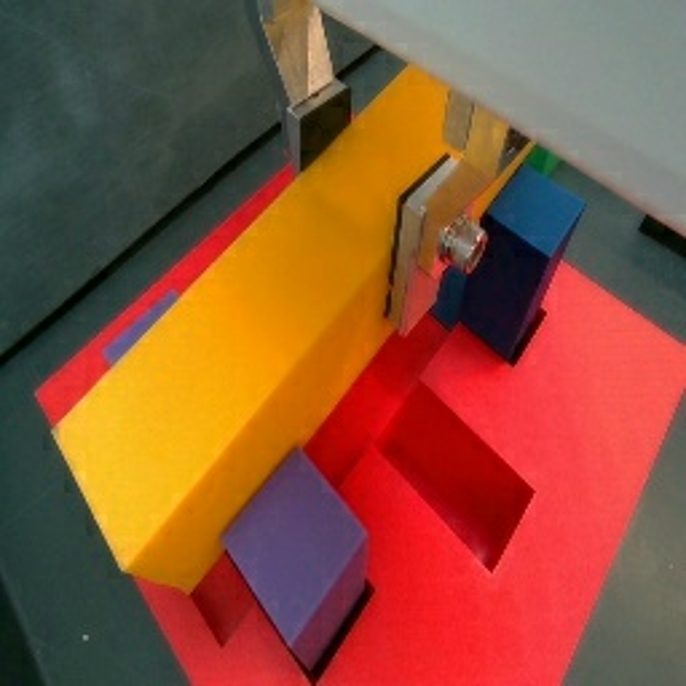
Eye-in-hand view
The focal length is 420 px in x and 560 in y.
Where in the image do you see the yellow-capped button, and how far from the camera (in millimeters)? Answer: I can't find the yellow-capped button in this picture.
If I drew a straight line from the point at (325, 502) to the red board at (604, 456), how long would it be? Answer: About 133 millimetres
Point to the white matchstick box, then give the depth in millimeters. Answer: I can't answer that: there isn't a white matchstick box in the photo.
